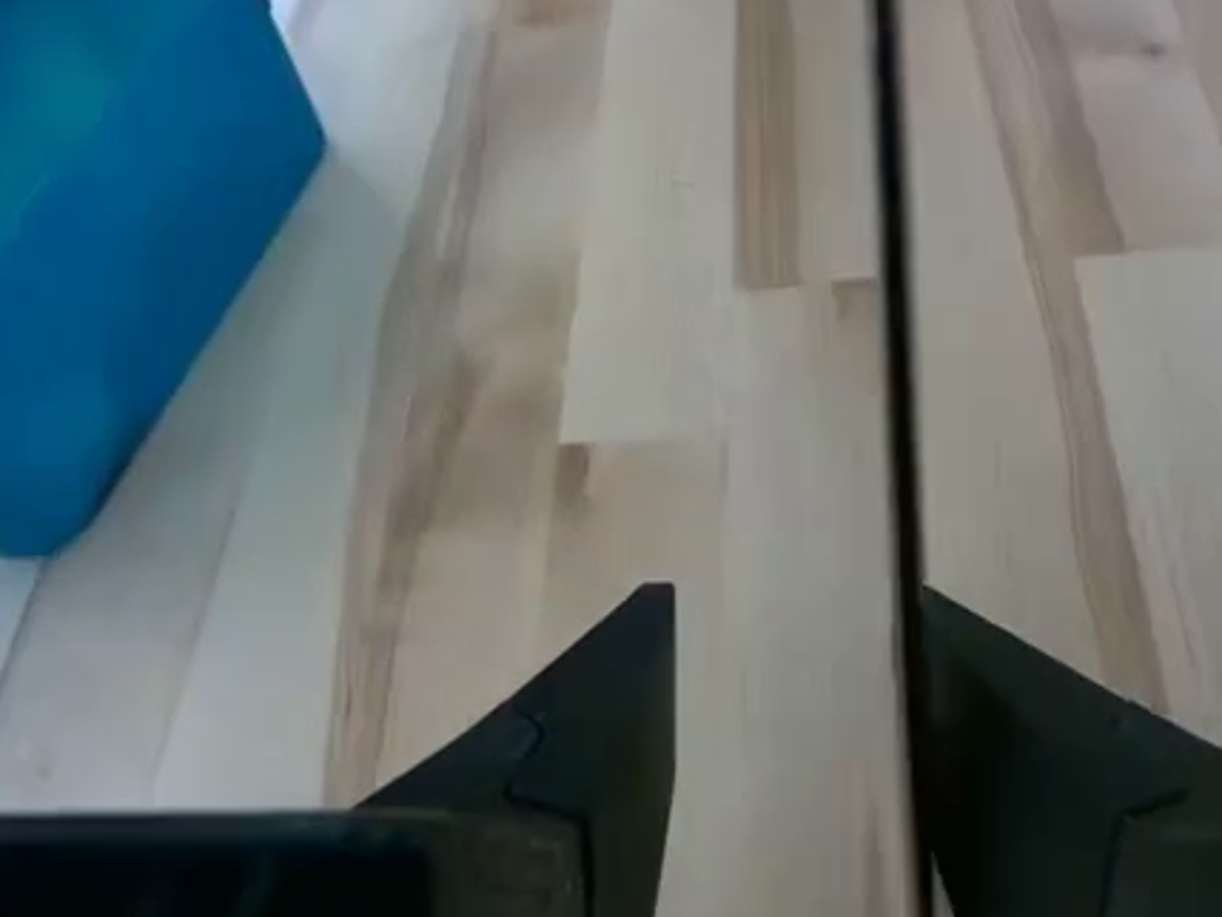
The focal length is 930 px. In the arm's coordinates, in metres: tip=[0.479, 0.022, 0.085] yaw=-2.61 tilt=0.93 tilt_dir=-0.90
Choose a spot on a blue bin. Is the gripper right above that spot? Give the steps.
Blue bin: pixel (1, 320)
Where the gripper would land: (839, 792)
Offset right in the picture ≈ -0.183 m
Offset up in the picture ≈ 0.102 m
Picture right, in the arm's axes = (cos(yaw), sin(yaw)) = (cos(-2.61), sin(-2.61)) = (-0.862, -0.507)
Picture up, in the arm's axes = (-sin(yaw), cos(yaw)) = (0.507, -0.862)
Move = offset right × picture right + offset up × picture up = -0.183 × (-0.862, -0.507) + 0.102 × (0.507, -0.862) = (0.209, 0.005) m
Goal = tip + move = (0.479, 0.022) + (0.209, 0.005) = (0.688, 0.027) m
Length of the move = √(0.209² + 0.005²) = 0.209 m
Lined up (within 0.02 m)? 0.209 ≥ 0.02, so no
